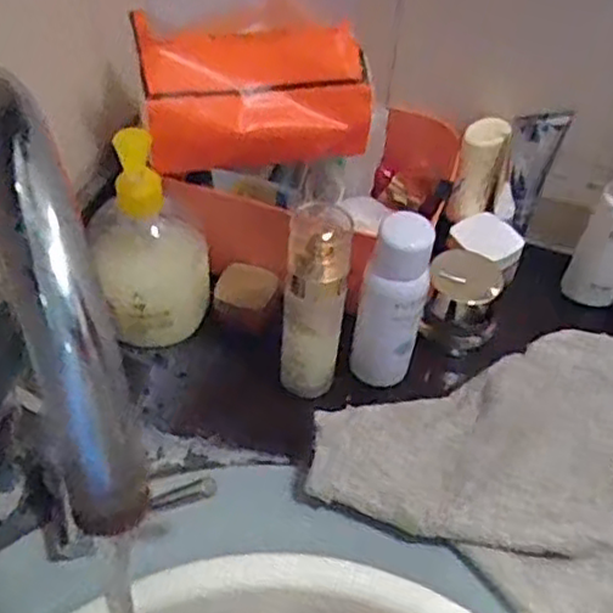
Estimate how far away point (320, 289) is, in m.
0.50
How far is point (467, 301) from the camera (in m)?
0.58
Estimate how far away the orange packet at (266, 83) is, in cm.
52.1
